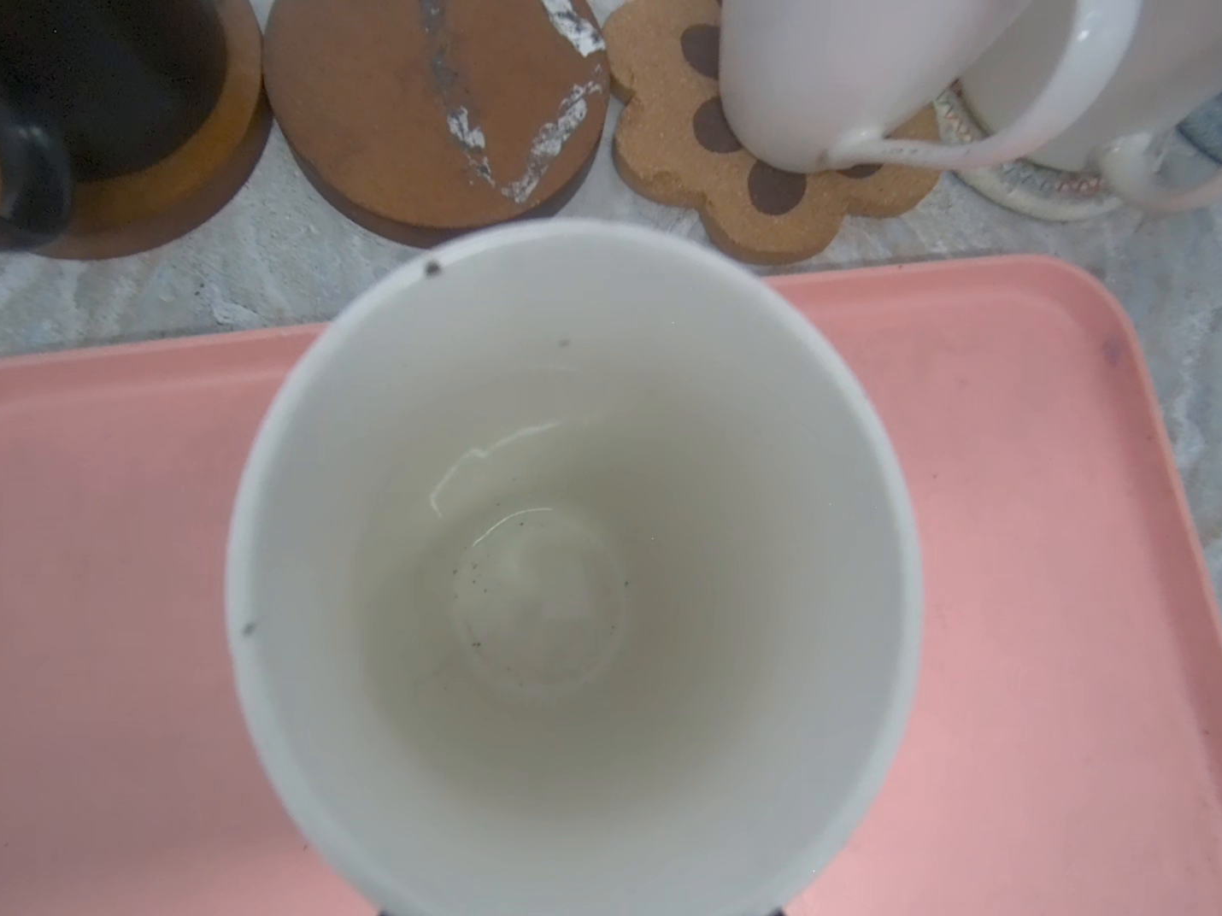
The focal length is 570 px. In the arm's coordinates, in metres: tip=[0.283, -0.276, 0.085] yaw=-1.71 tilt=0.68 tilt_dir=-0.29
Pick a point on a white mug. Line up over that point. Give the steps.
White mug: at (574, 603)
Where the gripper would land: (572, 846)
Gap right in the picture ~ 0.007 m
Gap up in the picture ~ 0.041 m
Picture right, in the arm's axes = (cos(yaw), sin(yaw)) = (cos(-1.71), sin(-1.71)) = (-0.139, -0.990)
Picture up, in the arm's axes = (-sin(yaw), cos(yaw)) = (0.990, -0.139)
Move = gap right * picture right + gap up * picture up = 0.007 * (-0.139, -0.990) + 0.041 * (0.990, -0.139) = (0.040, -0.013) m
New position = tip + move = (0.283, -0.276) + (0.040, -0.013) = (0.323, -0.289) m
Length of the move = sqrt(0.040**2 + (-0.013)**2) = 0.042 m
Lined up already (within 0.02 m)? 0.042 >= 0.02, so no
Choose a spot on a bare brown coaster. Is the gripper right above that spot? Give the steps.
Bare brown coaster: at (437, 104)
Where the gripper would land: (572, 846)
Gap right in the picture ~ -0.036 m
Gap up in the picture ~ 0.189 m
Picture right, in the arm's axes = (cos(yaw), sin(yaw)) = (cos(-1.71), sin(-1.71)) = (-0.139, -0.990)
Picture up, in the arm's axes = (-sin(yaw), cos(yaw)) = (0.990, -0.139)
Move = gap right * picture right + gap up * picture up = -0.036 * (-0.139, -0.990) + 0.189 * (0.990, -0.139) = (0.192, 0.009) m
New position = tip + move = (0.283, -0.276) + (0.192, 0.009) = (0.475, -0.267) m
Length of the move = sqrt(0.192**2 + 0.009**2) = 0.192 m
Lined up (within 0.02 m)? 0.192 >= 0.02, so no
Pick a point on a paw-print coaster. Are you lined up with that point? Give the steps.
Paw-print coaster: at (773, 215)
Where the gripper would land: (572, 846)
Gap right in the picture ~ 0.078 m
Gap up in the picture ~ 0.165 m
Picture right, in the arm's axes = (cos(yaw), sin(yaw)) = (cos(-1.71), sin(-1.71)) = (-0.139, -0.990)
Picture up, in the arm's axes = (-sin(yaw), cos(yaw)) = (0.990, -0.139)
Move = gap right * picture right + gap up * picture up = 0.078 * (-0.139, -0.990) + 0.165 * (0.990, -0.139) = (0.153, -0.100) m
New position = tip + move = (0.283, -0.276) + (0.153, -0.100) = (0.436, -0.376) m
Length of the move = sqrt(0.153**2 + (-0.100)**2) = 0.183 m
Lined up (within 0.02 m)? 0.183 >= 0.02, so no
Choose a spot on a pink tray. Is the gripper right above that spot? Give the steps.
Pink tray: at (84, 873)
Where the gripper would land: (572, 846)
Gap right in the picture ~ -0.118 m
Gap up in the picture ~ -0.022 m
Picture right, in the arm's axes = (cos(yaw), sin(yaw)) = (cos(-1.71), sin(-1.71)) = (-0.139, -0.990)
Picture up, in the arm's axes = (-sin(yaw), cos(yaw)) = (0.990, -0.139)
Move = gap right * picture right + gap up * picture up = -0.118 * (-0.139, -0.990) + (-0.022) * (0.990, -0.139) = (-0.005, 0.120) m
New position = tip + move = (0.283, -0.276) + (-0.005, 0.120) = (0.278, -0.156) m
Length of the move = sqrt((-0.005)**2 + 0.120**2) = 0.120 m
Lined up (within 0.02 m)? 0.120 >= 0.02, so no
